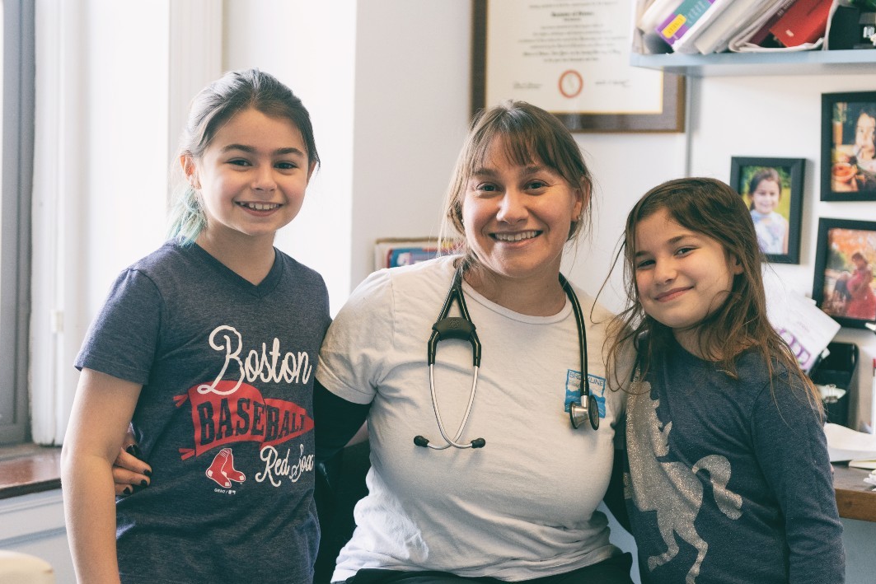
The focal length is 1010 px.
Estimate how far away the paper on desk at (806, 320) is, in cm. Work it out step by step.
Opposite edges: (763, 275), (832, 339)
Actual size ≈ 20.0 cm
Size in pixels = √((832 - 763)² + (339 - 275)²) = 94 px
Depth = focal length · actual size / size in pixels = 1010 · 20.0 / 94 = 214.9 cm
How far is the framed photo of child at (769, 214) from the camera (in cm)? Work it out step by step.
Opposite edges: (769, 157), (769, 262)
Actual size ≈ 22.9 cm
Size in pixels = 262 - 157 = 105 px
Depth = focal length · actual size / size in pixels = 1010 · 22.9 / 105 = 220.3 cm
